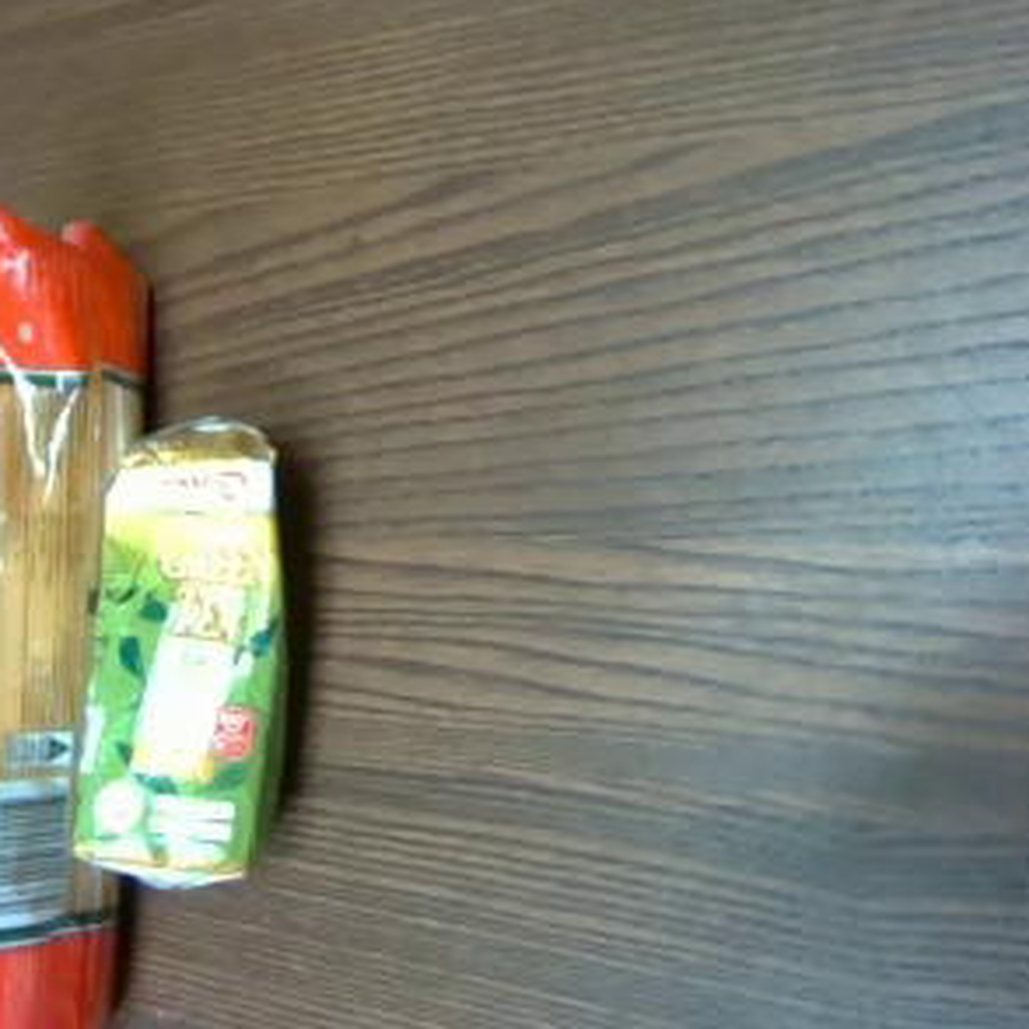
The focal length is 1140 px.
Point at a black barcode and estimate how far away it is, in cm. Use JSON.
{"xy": [22, 859], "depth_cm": 35.2}
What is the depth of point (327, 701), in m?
0.370
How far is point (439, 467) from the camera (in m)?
0.365
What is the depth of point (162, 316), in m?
0.422
